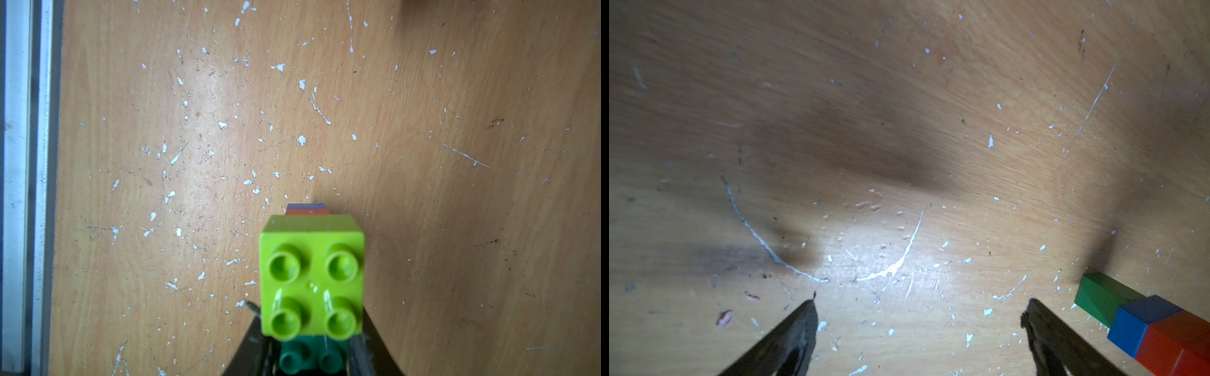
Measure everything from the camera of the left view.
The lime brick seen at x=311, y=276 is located 0.042 metres from the end effector's fingertips.
